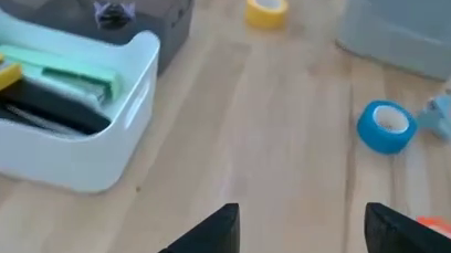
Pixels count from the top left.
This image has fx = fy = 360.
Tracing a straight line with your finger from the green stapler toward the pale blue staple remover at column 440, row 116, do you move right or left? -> right
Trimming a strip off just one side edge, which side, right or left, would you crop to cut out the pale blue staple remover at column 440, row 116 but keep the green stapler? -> right
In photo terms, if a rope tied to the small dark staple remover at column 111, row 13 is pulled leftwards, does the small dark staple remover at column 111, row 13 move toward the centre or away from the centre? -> away from the centre
